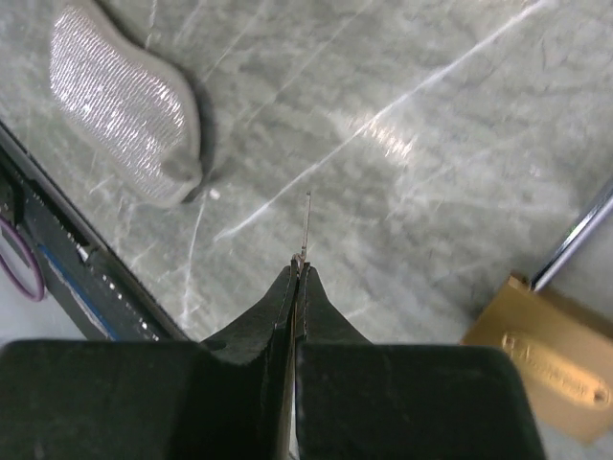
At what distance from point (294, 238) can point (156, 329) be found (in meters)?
0.201

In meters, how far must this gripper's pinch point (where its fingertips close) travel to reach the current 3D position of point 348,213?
0.049

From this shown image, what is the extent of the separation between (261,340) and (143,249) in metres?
0.258

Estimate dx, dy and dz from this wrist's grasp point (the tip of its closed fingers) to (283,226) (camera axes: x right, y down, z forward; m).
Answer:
(-0.011, -0.019, 0.060)

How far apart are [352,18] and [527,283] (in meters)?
0.125

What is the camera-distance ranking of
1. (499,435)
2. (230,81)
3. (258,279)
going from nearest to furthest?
1. (499,435)
2. (230,81)
3. (258,279)

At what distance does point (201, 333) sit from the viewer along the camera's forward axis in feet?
0.954

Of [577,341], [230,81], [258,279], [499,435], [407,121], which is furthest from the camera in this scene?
[258,279]

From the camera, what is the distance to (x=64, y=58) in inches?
9.76

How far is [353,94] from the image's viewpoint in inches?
6.45

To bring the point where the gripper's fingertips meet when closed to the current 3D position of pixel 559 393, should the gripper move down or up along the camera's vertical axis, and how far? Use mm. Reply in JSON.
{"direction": "down", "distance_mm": 43}

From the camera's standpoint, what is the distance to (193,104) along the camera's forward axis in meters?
0.204

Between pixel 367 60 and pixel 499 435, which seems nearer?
pixel 499 435

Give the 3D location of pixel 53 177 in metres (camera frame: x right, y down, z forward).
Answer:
(-0.248, -0.048, 0.355)

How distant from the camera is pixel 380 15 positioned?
0.148 m

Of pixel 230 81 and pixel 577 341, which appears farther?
pixel 230 81

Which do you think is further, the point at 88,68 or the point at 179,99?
the point at 88,68

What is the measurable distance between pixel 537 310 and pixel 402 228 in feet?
0.202

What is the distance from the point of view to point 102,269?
35.6 centimetres

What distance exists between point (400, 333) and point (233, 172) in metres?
0.128

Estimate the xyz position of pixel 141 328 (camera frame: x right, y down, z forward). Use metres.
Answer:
(-0.158, 0.092, 0.344)

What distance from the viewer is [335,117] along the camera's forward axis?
0.172m

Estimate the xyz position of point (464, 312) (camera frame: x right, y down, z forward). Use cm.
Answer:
(6.7, 3.8, 16.6)

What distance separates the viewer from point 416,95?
149mm

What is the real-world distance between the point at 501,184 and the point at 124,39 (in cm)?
21.8

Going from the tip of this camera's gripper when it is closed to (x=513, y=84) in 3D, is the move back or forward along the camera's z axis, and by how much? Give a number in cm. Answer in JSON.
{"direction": "back", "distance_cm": 1.9}

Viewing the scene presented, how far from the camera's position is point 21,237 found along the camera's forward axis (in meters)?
0.419
